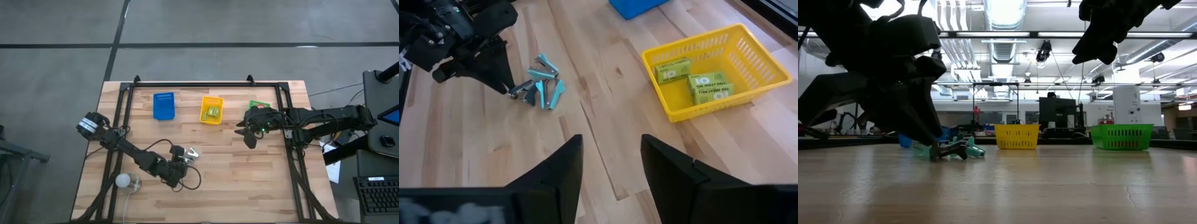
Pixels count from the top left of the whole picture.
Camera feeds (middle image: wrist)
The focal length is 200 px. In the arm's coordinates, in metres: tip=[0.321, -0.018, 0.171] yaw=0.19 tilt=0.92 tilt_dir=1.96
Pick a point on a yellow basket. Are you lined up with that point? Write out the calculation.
Yellow basket: pixel (754, 46)
Going straight down, the gripper lands at: (639, 195)
Error right in the image ≈ 0.177 m
Error up in the image ≈ 0.177 m
Image right, in the arm's axes = (cos(yaw), sin(yaw)) = (cos(0.19), sin(0.19)) = (0.982, 0.189)
Image up, in the arm's axes = (-sin(yaw), cos(yaw)) = (-0.189, 0.982)
Move = error right · image right + error up · image up = 0.177 · (0.982, 0.189) + 0.177 · (-0.189, 0.982) = (0.140, 0.207) m
Goal = tip + move = (0.321, -0.018) + (0.140, 0.207) = (0.461, 0.189) m
Length of the move = √(0.140² + 0.207²) = 0.250 m
Lined up (within 0.02 m)? 0.250 ≥ 0.02, so no
